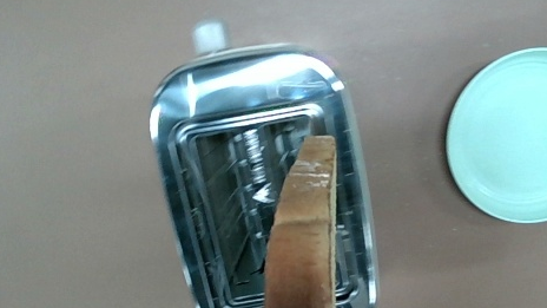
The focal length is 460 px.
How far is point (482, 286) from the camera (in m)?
0.570
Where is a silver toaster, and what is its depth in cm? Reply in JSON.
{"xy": [235, 112], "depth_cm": 33.2}
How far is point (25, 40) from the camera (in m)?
0.495
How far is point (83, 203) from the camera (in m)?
0.534
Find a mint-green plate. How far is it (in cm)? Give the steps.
Location: (535, 126)
Edges: (534, 48), (534, 222)
Apparent size = 222 - 48 = 174 px
Real size ≈ 19.8 cm
Depth = focal length × real size / apparent size = 460 × 19.8 / 174 = 52.3 cm
